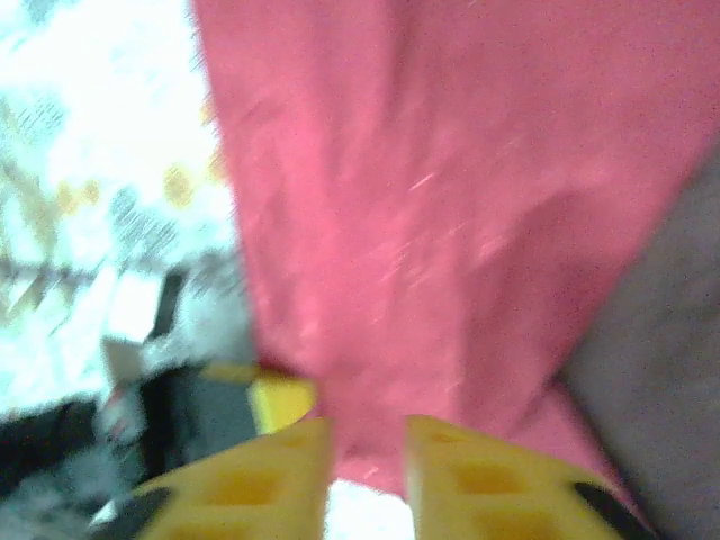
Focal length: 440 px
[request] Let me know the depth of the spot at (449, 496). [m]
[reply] 0.061 m
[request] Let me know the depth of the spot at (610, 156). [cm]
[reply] 18.7 cm
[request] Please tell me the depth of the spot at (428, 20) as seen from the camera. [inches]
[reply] 8.4 in
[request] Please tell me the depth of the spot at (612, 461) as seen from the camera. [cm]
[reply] 20.4 cm
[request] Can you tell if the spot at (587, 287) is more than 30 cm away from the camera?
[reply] No
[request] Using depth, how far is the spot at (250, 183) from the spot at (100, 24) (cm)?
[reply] 18.6 cm
